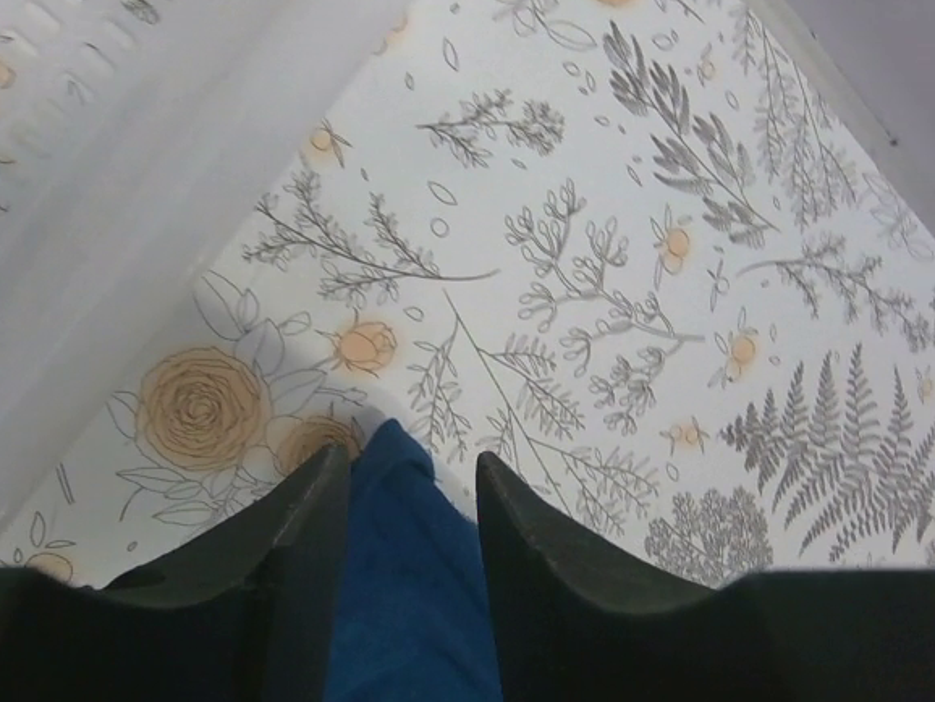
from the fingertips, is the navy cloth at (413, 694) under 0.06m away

no

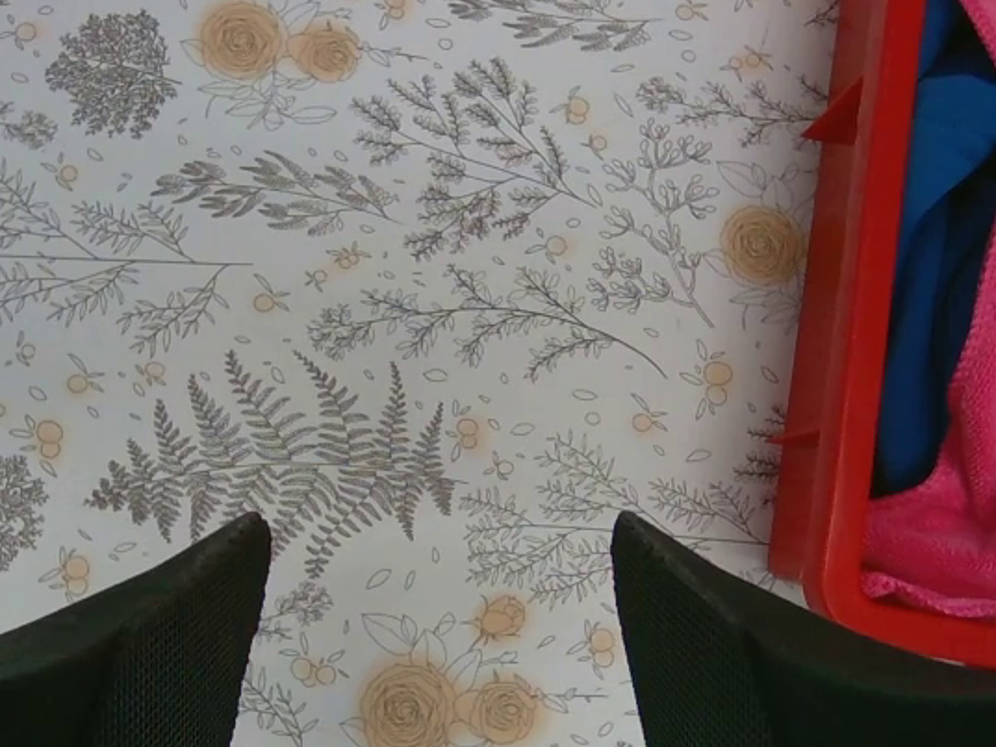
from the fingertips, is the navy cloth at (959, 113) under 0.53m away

yes

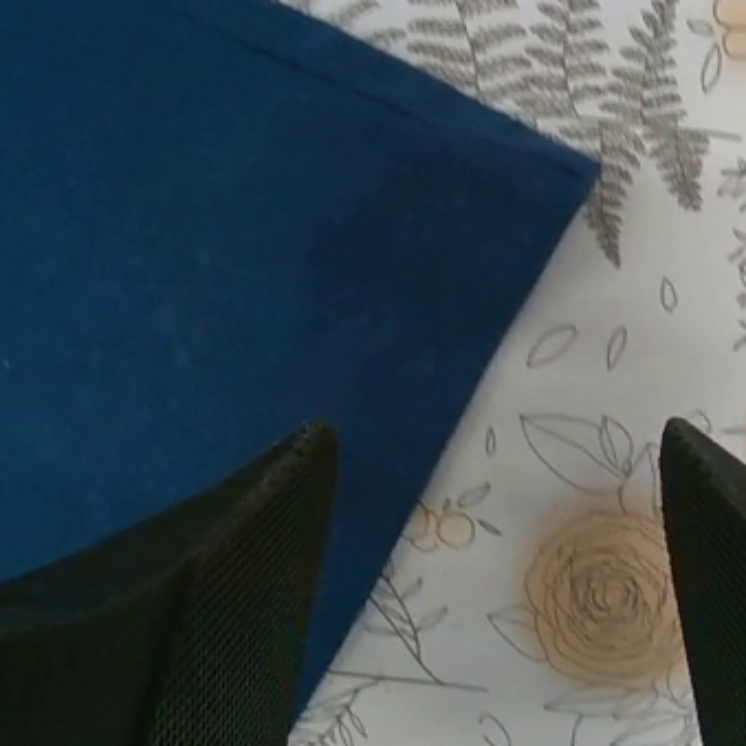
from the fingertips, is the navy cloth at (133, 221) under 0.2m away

yes

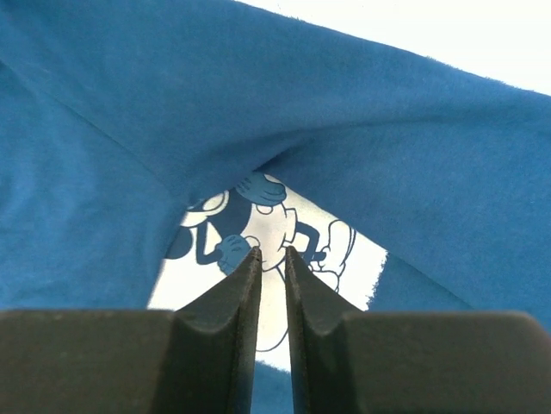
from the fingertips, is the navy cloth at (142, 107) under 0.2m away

yes

